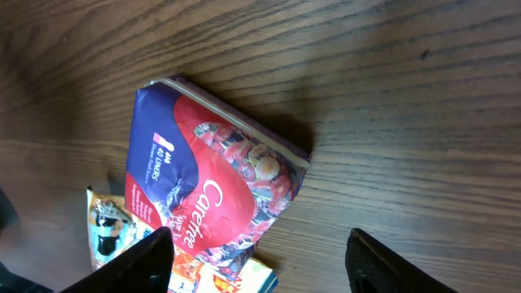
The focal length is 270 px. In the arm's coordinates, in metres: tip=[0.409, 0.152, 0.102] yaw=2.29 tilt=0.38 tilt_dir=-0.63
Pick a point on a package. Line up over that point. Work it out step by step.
Package: pixel (216, 171)
Going straight down, the gripper lands at: (315, 125)
Gap right in the picture ~ -0.048 m
Gap up in the picture ~ -0.015 m
Picture right, in the arm's axes = (cos(yaw), sin(yaw)) = (cos(2.29), sin(2.29)) = (-0.659, 0.752)
Picture up, in the arm's axes = (-sin(yaw), cos(yaw)) = (-0.752, -0.659)
Move = gap right * picture right + gap up * picture up = -0.048 * (-0.659, 0.752) + (-0.015) * (-0.752, -0.659) = (0.043, -0.026) m
Goal = tip + move = (0.409, 0.152) + (0.043, -0.026) = (0.452, 0.126) m
Distance to move = sqrt(0.043**2 + (-0.026)**2) = 0.050 m
Lined up already (within 0.02 m)? 0.050 >= 0.02, so no
